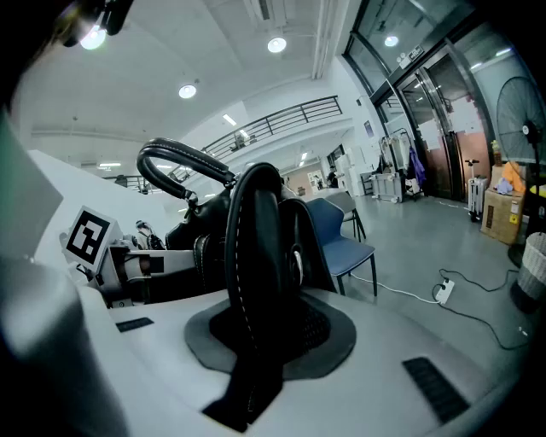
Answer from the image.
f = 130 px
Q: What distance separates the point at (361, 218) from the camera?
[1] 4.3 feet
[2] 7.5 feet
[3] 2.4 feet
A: 2
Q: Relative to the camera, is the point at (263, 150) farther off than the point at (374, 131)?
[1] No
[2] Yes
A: 2
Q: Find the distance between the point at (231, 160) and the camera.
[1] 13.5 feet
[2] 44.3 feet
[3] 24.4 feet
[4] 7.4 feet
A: 1
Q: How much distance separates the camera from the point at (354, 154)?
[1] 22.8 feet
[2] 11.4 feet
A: 2
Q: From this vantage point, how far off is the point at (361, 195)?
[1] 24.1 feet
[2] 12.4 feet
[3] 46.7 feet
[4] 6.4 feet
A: 2
